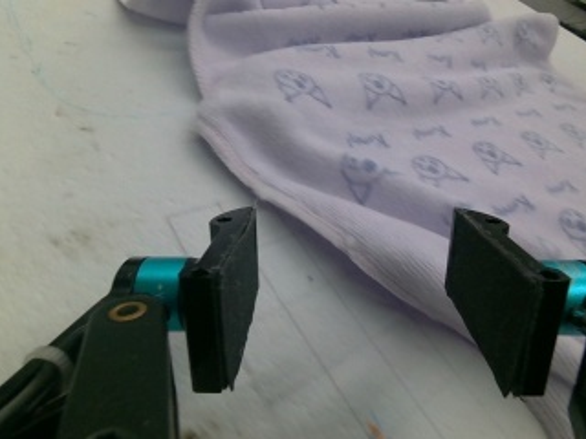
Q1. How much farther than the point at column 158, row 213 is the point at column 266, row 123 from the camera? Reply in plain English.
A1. It's 30 millimetres farther away.

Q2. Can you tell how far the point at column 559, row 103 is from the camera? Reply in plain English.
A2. About 313 millimetres.

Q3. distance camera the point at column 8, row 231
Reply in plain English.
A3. It's about 124 millimetres away.

